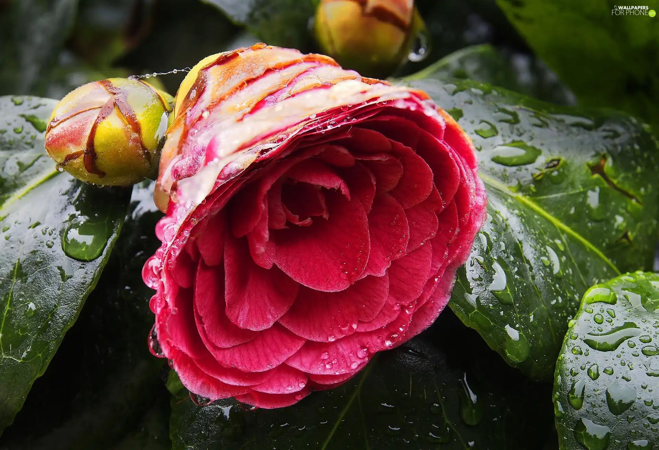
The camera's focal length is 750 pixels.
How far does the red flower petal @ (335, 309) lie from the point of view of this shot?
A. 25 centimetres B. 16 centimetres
B
